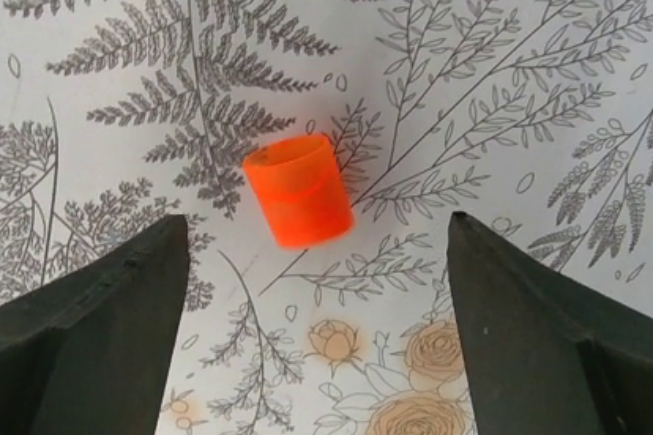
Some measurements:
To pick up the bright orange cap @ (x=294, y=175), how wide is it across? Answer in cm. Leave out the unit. 2.5
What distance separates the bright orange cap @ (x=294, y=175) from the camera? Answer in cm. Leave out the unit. 17.6
